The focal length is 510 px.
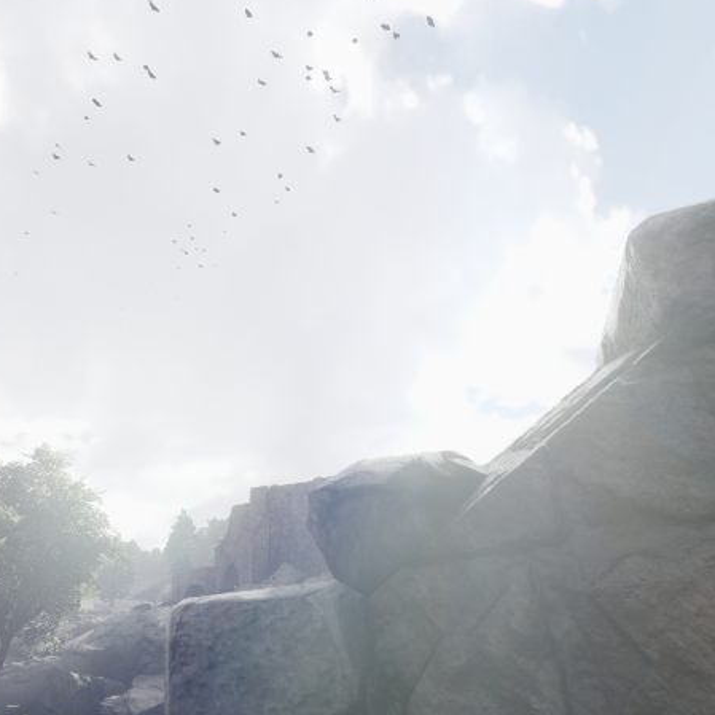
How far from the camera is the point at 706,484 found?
136 cm

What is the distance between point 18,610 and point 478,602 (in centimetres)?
3120

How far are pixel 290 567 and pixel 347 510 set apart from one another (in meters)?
31.1

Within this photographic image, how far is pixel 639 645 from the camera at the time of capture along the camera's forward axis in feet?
4.03

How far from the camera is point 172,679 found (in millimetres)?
1389

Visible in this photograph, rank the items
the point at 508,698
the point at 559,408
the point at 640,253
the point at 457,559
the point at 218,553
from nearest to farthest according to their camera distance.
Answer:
1. the point at 508,698
2. the point at 457,559
3. the point at 640,253
4. the point at 559,408
5. the point at 218,553

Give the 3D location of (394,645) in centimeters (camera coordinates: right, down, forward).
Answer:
(9, 79, 133)

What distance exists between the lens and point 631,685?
1.19 meters

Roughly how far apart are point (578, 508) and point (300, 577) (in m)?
30.7

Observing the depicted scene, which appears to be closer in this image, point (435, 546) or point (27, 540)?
point (435, 546)

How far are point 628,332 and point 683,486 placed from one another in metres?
0.71

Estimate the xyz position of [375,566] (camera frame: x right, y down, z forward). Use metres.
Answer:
(0.05, 0.64, 1.51)

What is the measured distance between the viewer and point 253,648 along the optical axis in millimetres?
1370

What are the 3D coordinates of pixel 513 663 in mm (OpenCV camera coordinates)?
(386, 775, 1262)

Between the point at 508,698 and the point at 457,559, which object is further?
the point at 457,559

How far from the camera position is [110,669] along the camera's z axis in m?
28.5

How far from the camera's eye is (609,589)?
1295 mm

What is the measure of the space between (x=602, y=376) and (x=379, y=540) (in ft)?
3.18

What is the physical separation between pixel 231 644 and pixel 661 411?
4.50 feet

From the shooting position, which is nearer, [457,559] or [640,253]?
[457,559]

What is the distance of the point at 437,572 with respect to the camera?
140cm

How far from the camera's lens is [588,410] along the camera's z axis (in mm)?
1518

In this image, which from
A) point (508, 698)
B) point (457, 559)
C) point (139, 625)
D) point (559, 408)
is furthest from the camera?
point (139, 625)
